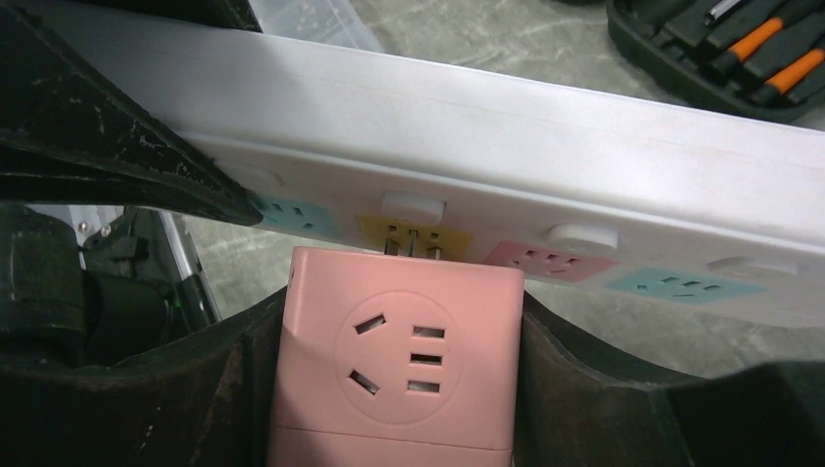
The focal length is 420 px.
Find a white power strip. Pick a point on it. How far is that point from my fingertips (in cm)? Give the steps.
Where the fingertips would meet: pixel (403, 284), depth ≈ 14.9 cm
White power strip: pixel (651, 199), depth ≈ 8.9 cm
Forward = object depth − fingertip depth = 8.9 − 14.9 = -6.0 cm
Right of the fingertips ≈ 5.5 cm
Down from the fingertips ≈ -2.5 cm
Total distance = √(forward² + right² + down²) = √((-6.0)² + 5.5² + (-2.5)²) = 8.5 cm
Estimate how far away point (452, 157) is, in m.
0.089
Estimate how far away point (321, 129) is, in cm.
8.9
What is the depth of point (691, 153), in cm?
9.3
